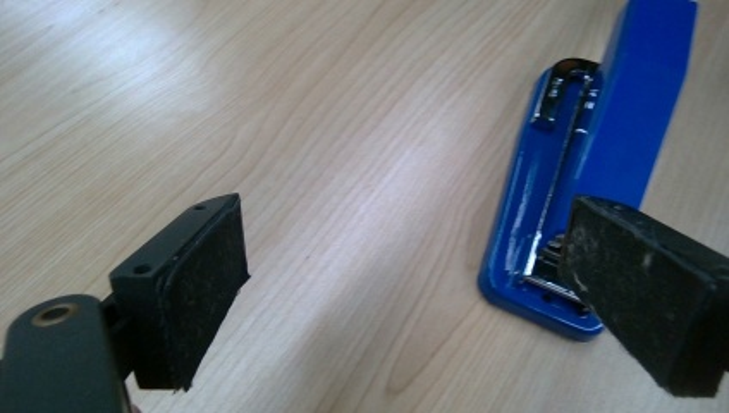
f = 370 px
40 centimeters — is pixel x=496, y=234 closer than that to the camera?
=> yes
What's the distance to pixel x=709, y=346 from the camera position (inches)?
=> Estimated at 2.4 inches.
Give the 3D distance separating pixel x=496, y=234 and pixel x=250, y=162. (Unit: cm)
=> That's roughly 11.9 centimeters.
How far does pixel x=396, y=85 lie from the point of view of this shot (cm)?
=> Its depth is about 20.3 centimeters.
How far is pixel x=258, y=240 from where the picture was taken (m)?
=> Estimated at 0.166 meters.
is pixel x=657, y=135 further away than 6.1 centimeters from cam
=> yes
